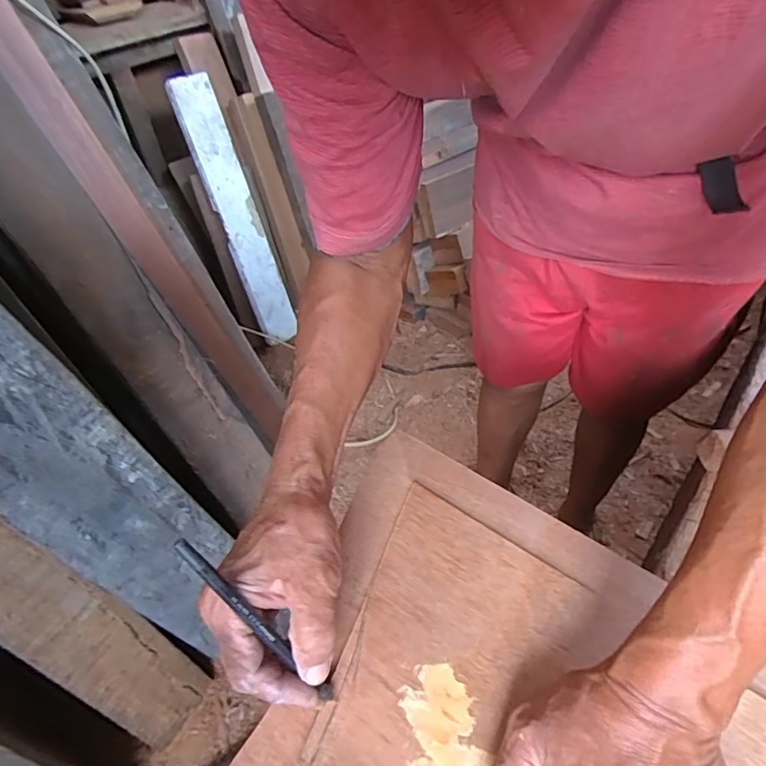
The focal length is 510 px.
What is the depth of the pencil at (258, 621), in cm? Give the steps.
Edges: (175, 541), (331, 699)
Real size across the line of sight ≈ 12.9 cm
Size in the image = √((331 - 175)² + (699 - 541)²) = 222 px
Distance from the camera = focal length × real size / size in the image = 510 × 12.9 / 222 = 29.6 cm
